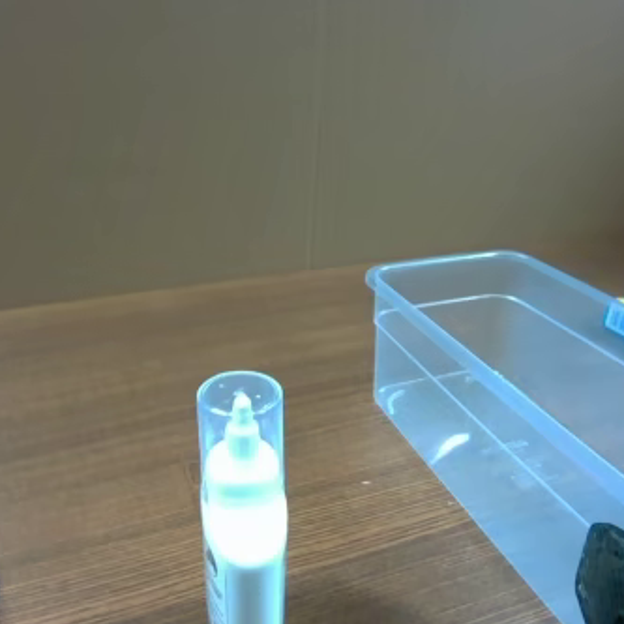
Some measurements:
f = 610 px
<question>how far forward must the claw go to be level with the container at x=564, y=431
Give it in mm. A rough figure will do. Don't use digits.</question>
<answer>one hundred thirty-eight millimetres</answer>
<question>Determine the left-right offset of the container at x=564, y=431 from the fingertips. Give it in mm. A rough figure will do. Don't use digits.</question>
<answer>right by one hundred fourteen millimetres</answer>
